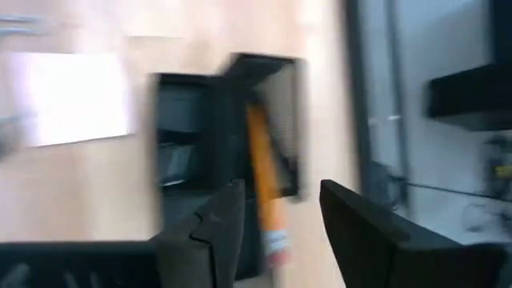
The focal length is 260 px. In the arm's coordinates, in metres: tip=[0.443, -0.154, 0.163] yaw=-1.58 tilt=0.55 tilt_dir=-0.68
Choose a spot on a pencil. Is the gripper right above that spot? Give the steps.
Pencil: at (264, 180)
Spot straight below the gripper: (212, 172)
Gap right in the image ≈ 0.024 m
Gap up in the image ≈ -0.002 m
Image right, in the arm's axes = (cos(yaw), sin(yaw)) = (cos(-1.58), sin(-1.58)) = (-0.009, -1.000)
Image up, in the arm's axes = (-sin(yaw), cos(yaw)) = (1.000, -0.009)
Move = gap right × image right + gap up × image up = 0.024 × (-0.009, -1.000) + (-0.002) × (1.000, -0.009) = (-0.002, -0.024) m
New position = tip + move = (0.443, -0.154) + (-0.002, -0.024) = (0.441, -0.178) m
Length of the move = √((-0.002)² + (-0.024)²) = 0.024 m
Lined up (within 0.02 m)? 0.024 ≥ 0.02, so no
